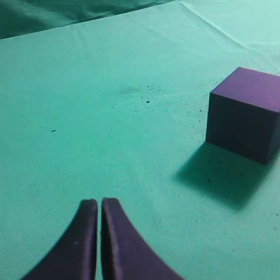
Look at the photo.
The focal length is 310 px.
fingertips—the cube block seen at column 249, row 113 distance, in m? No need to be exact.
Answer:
0.21 m
